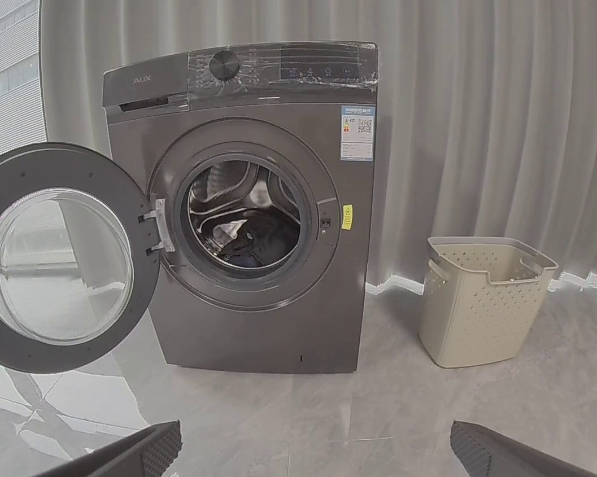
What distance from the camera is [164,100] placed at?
56.5 cm

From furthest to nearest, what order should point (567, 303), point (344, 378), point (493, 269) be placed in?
1. point (567, 303)
2. point (493, 269)
3. point (344, 378)

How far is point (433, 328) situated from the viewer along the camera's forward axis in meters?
0.828

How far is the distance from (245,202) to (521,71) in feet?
4.001

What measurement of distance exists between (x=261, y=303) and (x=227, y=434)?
34.6cm

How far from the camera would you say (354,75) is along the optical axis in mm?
528

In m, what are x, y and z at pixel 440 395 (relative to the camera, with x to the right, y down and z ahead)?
(0.402, 0.435, 0.696)

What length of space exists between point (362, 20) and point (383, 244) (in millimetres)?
886

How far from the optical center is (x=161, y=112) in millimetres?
574

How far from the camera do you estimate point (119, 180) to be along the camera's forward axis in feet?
1.794

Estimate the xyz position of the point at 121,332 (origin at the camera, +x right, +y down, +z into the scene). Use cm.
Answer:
(-40.4, 20.2, 58.6)

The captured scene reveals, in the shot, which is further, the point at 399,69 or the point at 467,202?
the point at 467,202

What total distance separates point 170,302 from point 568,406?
1.197 metres

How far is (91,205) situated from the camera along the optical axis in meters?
0.508

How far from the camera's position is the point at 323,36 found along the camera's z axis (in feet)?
3.084

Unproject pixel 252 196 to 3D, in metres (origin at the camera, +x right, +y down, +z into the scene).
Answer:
(-0.139, -0.129, 0.895)

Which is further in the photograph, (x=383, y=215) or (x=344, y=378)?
(x=383, y=215)

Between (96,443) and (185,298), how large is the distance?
0.465 m

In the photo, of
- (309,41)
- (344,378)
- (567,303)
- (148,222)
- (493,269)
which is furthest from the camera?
(567,303)

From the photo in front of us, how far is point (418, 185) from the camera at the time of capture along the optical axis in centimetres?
116.8

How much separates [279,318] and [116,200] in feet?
1.541

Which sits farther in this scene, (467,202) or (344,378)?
(467,202)

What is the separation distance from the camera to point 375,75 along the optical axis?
1.730ft
